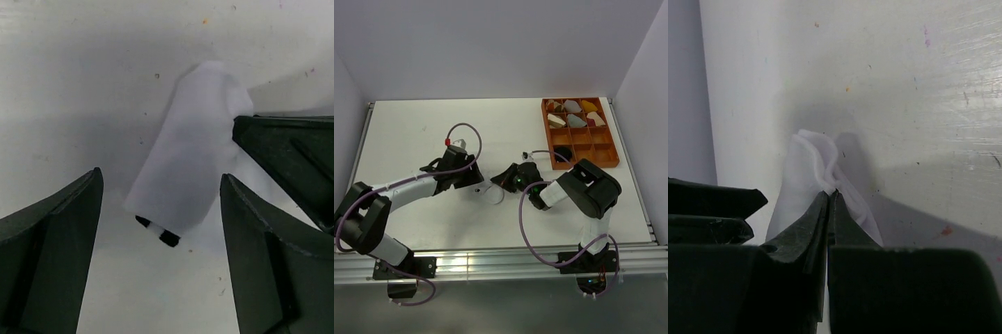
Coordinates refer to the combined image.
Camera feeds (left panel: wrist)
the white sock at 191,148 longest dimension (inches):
4.6
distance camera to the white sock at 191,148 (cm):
20.5
